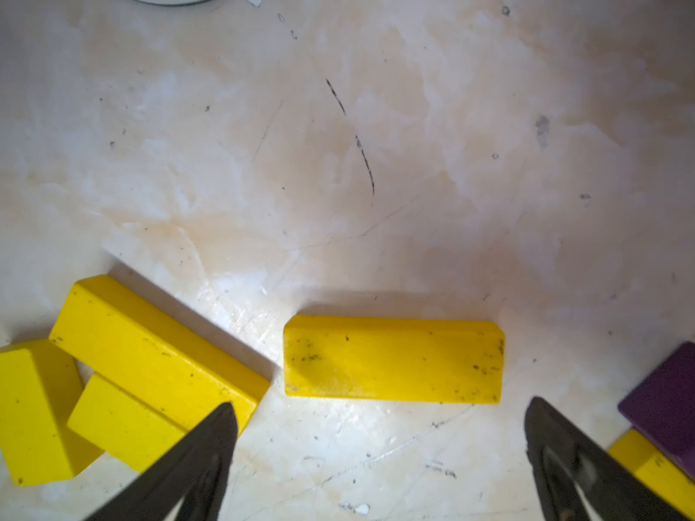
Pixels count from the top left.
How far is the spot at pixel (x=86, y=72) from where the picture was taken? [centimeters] 13.5 cm.
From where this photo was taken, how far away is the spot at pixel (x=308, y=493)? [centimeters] 15.0 cm.
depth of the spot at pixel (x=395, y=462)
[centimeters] 14.3 cm.
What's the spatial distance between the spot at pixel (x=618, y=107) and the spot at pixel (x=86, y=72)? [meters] 0.227 m.
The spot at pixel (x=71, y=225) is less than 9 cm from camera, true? No.
